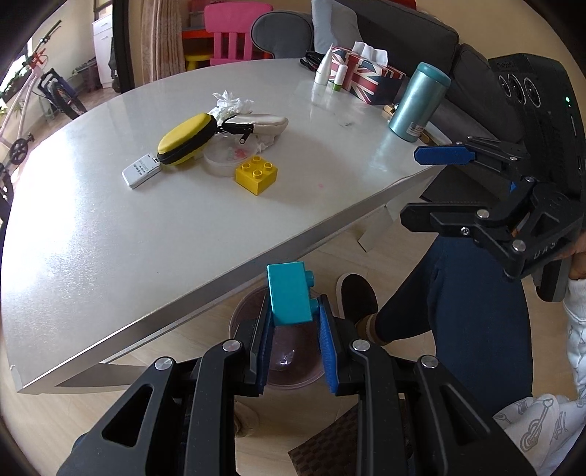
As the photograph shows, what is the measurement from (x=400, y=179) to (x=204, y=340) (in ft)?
1.936

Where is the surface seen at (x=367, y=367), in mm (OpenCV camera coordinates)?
(24, 41, 67)

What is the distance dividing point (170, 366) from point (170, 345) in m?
0.589

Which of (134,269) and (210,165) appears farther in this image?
(210,165)

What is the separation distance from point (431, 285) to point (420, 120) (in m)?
0.288

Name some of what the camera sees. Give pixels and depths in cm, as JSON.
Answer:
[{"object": "glossy pale table", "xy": [109, 238], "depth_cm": 17.3}, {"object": "tissue box", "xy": [366, 74], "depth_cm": 36.4}]

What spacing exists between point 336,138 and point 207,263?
0.256 m

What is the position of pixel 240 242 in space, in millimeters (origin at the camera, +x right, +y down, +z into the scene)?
(-50, -5, 199)

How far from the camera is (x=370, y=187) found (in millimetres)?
267

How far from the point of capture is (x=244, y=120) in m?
0.242

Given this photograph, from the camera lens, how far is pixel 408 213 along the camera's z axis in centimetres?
11.7

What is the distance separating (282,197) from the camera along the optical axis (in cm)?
23.3

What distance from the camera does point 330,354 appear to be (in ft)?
0.256

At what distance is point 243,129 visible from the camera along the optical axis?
8.71 inches

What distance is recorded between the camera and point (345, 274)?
0.690 metres

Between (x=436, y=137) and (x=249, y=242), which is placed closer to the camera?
(x=249, y=242)

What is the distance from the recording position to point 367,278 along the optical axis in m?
0.725

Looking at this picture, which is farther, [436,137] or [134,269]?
[436,137]
